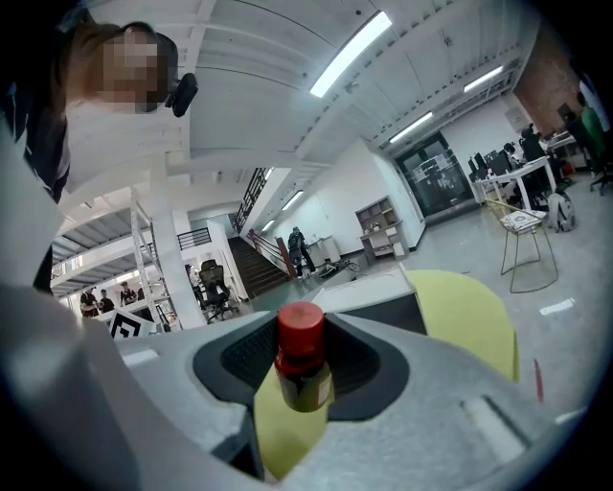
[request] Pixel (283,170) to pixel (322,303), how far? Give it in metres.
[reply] About 3.48 metres apart.
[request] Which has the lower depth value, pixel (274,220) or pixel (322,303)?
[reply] Looks like pixel (322,303).
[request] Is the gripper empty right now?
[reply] No, it is holding a small bottle with a red cap.
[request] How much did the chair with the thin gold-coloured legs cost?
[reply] Can't tell from the photo.
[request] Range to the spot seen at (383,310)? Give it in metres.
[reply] Depth: 0.25 metres.
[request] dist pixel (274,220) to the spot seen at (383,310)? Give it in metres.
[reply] About 5.00 metres.
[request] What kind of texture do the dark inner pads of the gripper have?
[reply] A fine ridged texture.
